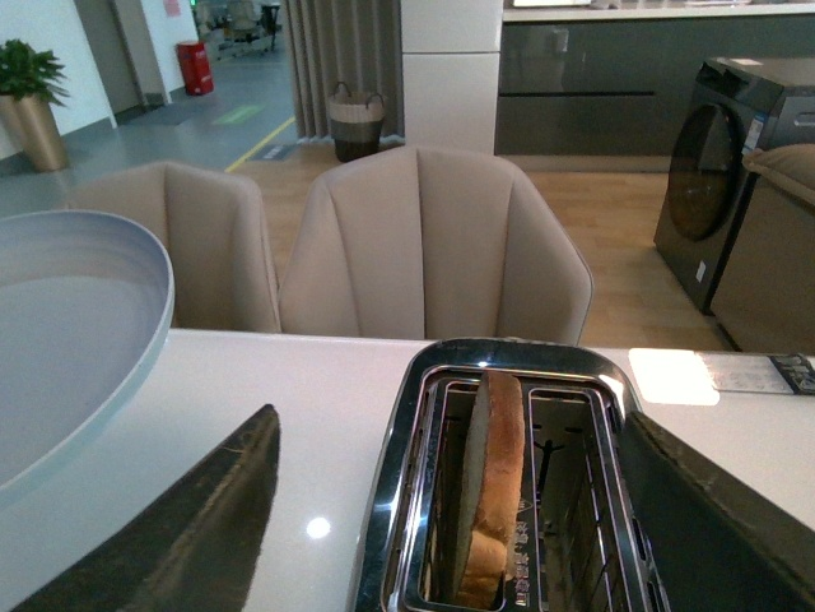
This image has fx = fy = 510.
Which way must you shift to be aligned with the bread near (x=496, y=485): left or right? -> Right
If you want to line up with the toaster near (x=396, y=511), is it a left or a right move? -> Left
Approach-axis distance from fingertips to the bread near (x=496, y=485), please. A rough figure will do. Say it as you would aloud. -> Seventy-nine millimetres
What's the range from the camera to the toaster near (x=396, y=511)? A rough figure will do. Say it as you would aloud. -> Two hundred fifty-four millimetres
